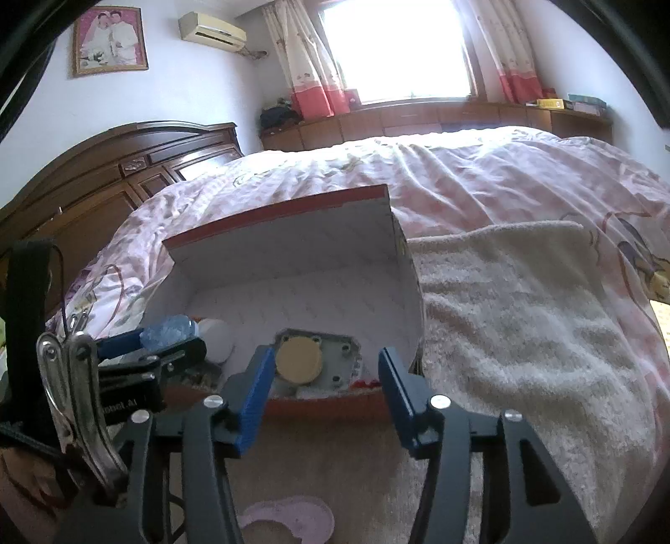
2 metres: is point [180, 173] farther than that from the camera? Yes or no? no
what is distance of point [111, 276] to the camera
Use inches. 17.8 inches
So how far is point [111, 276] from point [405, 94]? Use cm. 285.5 centimetres
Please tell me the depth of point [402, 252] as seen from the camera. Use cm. 21.5 centimetres
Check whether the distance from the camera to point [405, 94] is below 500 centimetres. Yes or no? yes
